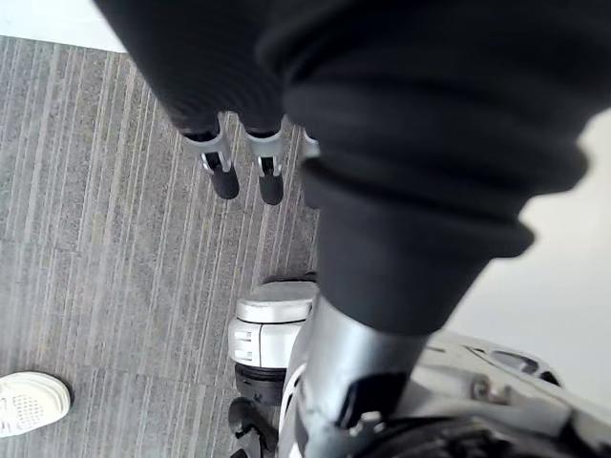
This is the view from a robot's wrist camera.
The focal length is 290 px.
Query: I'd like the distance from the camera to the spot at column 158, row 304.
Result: Close to 61.7 cm.
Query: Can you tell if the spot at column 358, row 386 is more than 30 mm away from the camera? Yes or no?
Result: yes
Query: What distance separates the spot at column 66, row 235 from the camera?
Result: Maybe 59.8 cm.
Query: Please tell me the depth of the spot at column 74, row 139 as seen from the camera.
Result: Roughly 59.6 cm from the viewpoint.
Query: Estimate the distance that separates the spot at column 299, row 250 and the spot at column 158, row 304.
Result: roughly 32.5 cm
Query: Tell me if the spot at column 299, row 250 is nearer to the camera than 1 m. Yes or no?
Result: yes
